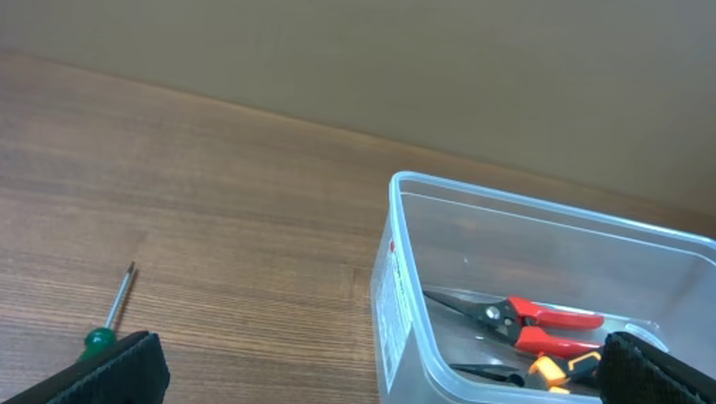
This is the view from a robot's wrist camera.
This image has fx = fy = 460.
From the viewpoint of this shot, is pixel (403, 345) under 0.5 meters away?
yes
please estimate depth for pixel (2, 243)
Estimated at 0.316 meters.
Farther one, pixel (660, 305) or pixel (490, 125)?
The farther one is pixel (490, 125).
